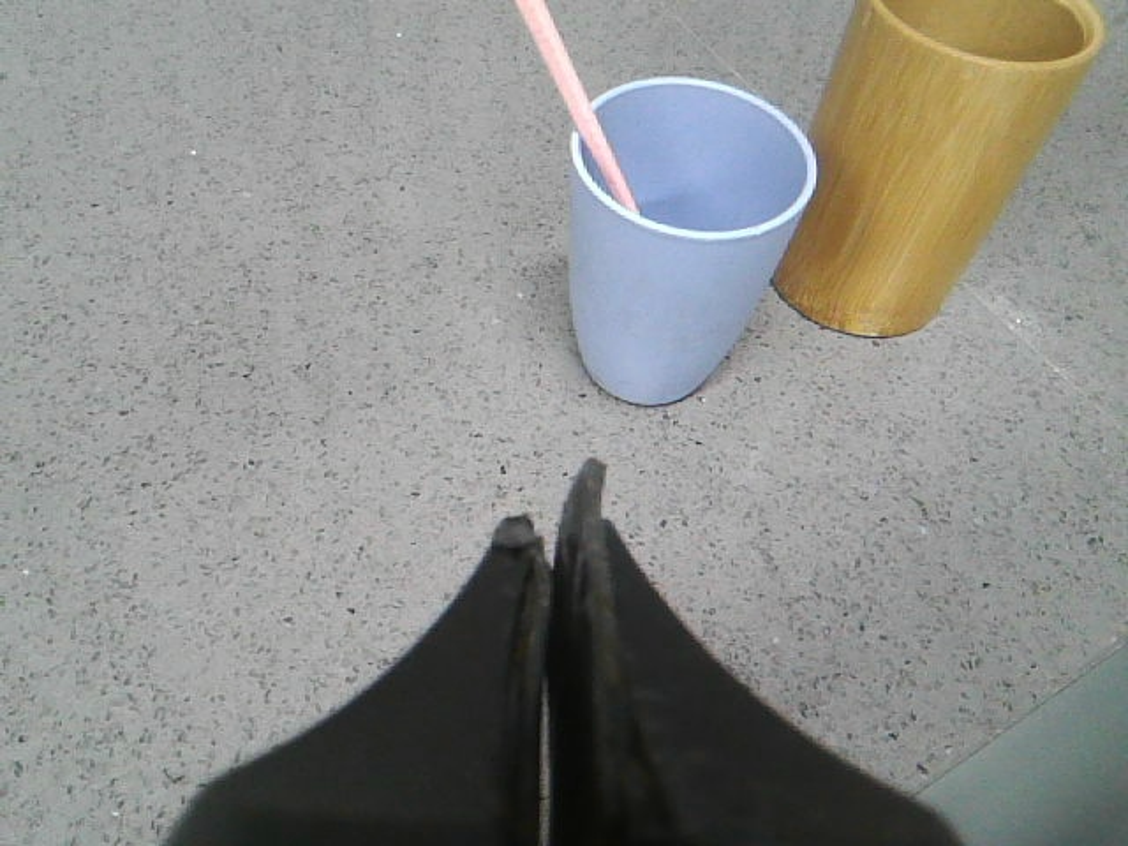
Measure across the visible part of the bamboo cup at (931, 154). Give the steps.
Physical size ≈ 7.6 cm
Opposite edges: (816, 113), (1015, 184)
Size in the image = √((1015 − 816)² + (184 − 113)²) = 211 px
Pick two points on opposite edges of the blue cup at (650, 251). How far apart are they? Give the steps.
Physical size ≈ 11.5 cm
Opposite edges: (591, 373), (730, 86)
Size in the image = √((730 − 591)² + (373 − 86)²) = 319 px
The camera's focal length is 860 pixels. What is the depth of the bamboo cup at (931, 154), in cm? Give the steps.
Depth = focal length × physical size / size in the image = 860 × 7.6 / 211 = 31.0 cm
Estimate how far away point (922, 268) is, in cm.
34.3
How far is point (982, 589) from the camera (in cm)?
30.8
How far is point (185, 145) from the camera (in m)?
0.421
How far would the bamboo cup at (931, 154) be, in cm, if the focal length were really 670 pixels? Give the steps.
Depth = focal length × physical size / size in the image = 670 × 7.6 / 211 = 24.1 cm
